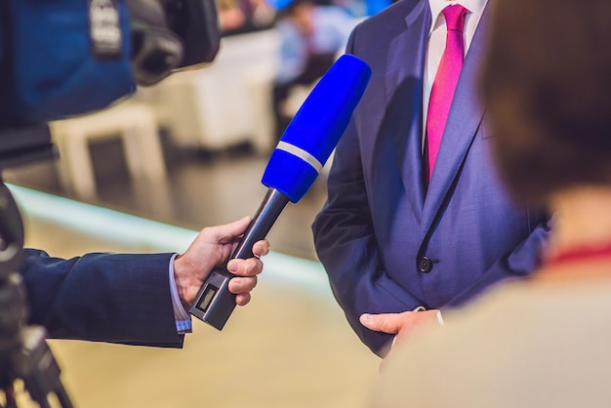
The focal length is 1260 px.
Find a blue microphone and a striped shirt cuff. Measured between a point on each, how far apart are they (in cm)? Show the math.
Blue microphone: at (291, 172), depth ≈ 150.1 cm
Striped shirt cuff: at (178, 305), depth ≈ 156.3 cm
Difference across the image ≈ 21.6 cm
Depth difference = 156.3 - 150.1 = 6.2 cm
Distance = √(difference across the image² + depth difference²) = √(21.6² + 6.2²) = 22.5 cm
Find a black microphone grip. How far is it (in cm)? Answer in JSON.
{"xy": [220, 276], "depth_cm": 149.9}
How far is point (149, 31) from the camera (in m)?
1.226
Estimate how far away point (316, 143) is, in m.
1.517
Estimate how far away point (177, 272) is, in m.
1.591
